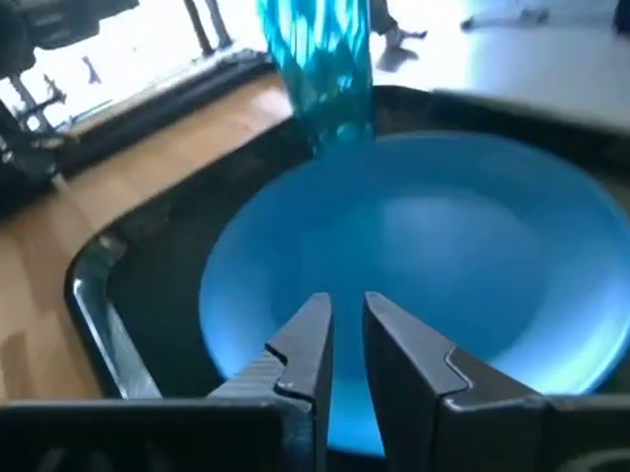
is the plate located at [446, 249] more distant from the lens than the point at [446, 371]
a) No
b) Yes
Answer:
b
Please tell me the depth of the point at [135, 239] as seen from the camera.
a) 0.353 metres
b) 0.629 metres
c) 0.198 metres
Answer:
a
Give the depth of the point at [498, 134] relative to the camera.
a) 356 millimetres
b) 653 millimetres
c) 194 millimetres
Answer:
a
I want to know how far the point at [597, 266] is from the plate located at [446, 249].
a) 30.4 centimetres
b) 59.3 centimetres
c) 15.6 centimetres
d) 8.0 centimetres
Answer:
d
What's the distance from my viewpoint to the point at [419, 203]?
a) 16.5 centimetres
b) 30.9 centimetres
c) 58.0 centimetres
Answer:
b
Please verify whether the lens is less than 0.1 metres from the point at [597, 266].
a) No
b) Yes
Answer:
a
